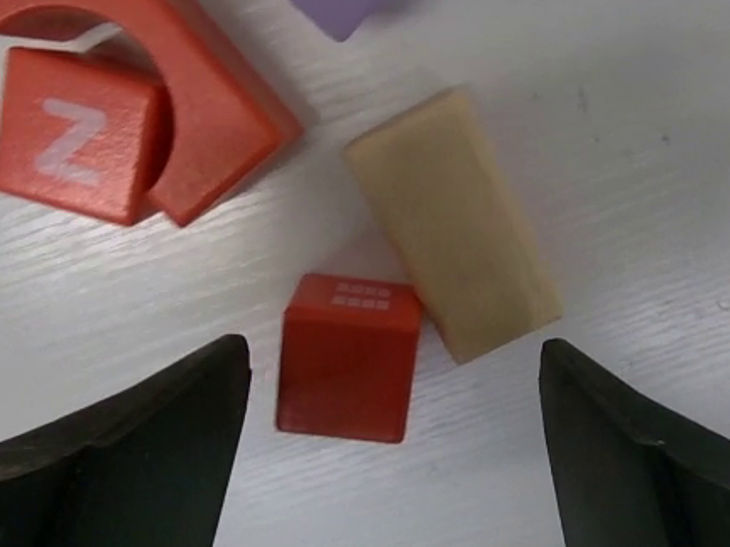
From the red-orange cube near (352, 331) to the pale tan block near (433, 184): what is the 3D move in camera-relative left/right, up/down and forward/back? [millimetres] A rough figure will do.

17 millimetres to the right / 32 millimetres up / 7 millimetres forward

is the pale tan block near (433, 184) less than 65 millimetres across
Reply YES or NO.

YES

Hey, quick question: would the red-orange cube near (352, 331) be narrow enough for the gripper if the fingers open to 60 millimetres? Reply YES or NO.

YES

